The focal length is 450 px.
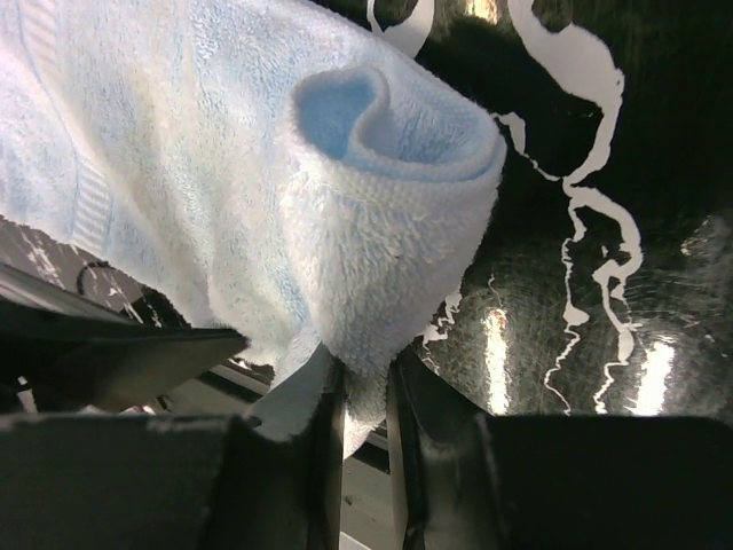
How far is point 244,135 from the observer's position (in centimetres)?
14.9

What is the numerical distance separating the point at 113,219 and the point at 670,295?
225mm

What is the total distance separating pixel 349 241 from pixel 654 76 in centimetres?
7.2

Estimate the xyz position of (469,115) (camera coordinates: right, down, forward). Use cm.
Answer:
(2.3, -3.8, 10.4)

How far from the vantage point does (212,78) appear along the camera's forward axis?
14.4 cm

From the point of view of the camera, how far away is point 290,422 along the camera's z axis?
0.074 metres

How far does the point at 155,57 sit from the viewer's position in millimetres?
153

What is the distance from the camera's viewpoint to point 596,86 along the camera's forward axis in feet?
0.324

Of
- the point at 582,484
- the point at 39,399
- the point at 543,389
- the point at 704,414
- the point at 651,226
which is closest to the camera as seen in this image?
the point at 582,484

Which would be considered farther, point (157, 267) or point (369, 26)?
point (157, 267)

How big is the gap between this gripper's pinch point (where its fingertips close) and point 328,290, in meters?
0.044

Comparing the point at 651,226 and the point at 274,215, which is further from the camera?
the point at 274,215

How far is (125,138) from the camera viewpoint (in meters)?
0.184

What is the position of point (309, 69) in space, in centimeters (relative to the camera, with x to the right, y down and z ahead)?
(-1.7, -5.8, 12.3)

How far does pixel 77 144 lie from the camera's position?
19.9cm

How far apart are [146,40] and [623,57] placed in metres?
0.146

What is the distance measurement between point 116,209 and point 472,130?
17.8 centimetres

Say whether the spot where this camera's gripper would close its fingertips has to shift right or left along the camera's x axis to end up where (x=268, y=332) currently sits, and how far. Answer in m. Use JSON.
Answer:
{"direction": "left", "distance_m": 0.046}

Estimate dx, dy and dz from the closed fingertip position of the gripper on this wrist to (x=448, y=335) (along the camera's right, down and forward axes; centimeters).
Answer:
(3.1, 0.2, 2.1)

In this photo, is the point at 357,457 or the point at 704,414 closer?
the point at 704,414

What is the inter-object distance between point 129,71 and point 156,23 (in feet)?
0.087

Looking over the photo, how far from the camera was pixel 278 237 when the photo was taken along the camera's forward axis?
16.8 centimetres

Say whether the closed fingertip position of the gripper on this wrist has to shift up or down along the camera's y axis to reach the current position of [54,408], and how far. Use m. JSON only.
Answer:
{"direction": "down", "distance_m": 0.037}

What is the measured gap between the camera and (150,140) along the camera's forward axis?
17.8 cm

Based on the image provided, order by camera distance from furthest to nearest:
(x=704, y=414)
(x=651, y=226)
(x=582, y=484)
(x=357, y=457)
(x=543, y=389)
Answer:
(x=357, y=457) > (x=543, y=389) > (x=704, y=414) > (x=651, y=226) > (x=582, y=484)

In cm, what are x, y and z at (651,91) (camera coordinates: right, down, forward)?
(5.9, -4.0, 9.4)

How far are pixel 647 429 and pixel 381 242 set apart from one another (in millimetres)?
71
